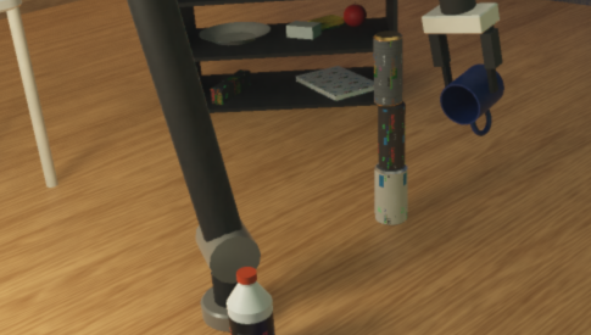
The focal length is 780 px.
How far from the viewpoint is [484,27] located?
123.6 cm

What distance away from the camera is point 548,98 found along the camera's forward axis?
217.2 centimetres

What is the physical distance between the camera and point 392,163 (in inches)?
60.31

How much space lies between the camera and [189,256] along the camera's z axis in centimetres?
152.5

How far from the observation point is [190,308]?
136.3 centimetres

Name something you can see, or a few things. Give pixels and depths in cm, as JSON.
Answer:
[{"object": "mug", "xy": [466, 102], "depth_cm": 137.4}, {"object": "can", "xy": [391, 137], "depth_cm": 150.8}]

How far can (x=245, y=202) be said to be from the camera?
1717mm

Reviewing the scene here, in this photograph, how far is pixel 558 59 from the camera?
2.464 metres

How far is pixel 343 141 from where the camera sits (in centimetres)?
198.8
